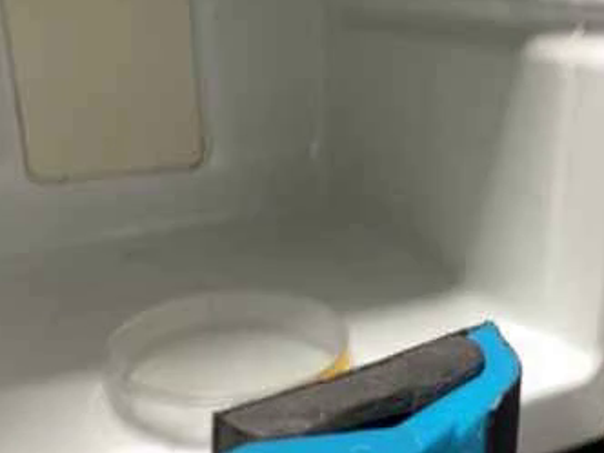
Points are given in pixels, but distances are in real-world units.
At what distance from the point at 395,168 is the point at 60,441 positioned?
0.814 feet

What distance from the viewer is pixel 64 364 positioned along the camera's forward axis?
1.185ft

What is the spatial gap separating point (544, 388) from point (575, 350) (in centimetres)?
2.8

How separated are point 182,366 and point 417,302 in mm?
129

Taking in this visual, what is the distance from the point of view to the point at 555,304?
0.351 metres

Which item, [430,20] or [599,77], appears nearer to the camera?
[599,77]

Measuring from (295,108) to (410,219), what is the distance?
119 mm

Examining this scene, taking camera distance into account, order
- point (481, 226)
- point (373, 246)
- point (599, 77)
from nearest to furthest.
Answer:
point (599, 77)
point (481, 226)
point (373, 246)

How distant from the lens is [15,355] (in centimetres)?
37.2

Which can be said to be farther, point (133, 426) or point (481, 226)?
point (481, 226)

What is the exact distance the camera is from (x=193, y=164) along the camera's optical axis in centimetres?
52.1

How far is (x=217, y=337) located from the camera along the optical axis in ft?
1.199

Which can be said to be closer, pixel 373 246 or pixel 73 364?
pixel 73 364

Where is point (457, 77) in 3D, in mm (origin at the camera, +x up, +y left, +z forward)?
(74, -77, 402)

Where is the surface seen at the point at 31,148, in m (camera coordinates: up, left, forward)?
(0.044, 0.150, 0.480)

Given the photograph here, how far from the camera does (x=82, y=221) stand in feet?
1.651

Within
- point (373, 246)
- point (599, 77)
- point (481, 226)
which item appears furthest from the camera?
point (373, 246)

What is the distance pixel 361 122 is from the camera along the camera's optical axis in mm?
504

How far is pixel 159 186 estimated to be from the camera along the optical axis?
0.516m

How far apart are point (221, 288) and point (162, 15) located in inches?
6.59

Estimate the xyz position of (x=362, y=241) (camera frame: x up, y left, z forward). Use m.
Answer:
(-0.009, -0.037, 0.500)

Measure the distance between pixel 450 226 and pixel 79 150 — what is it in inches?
8.63

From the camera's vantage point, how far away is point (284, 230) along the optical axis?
0.519 metres
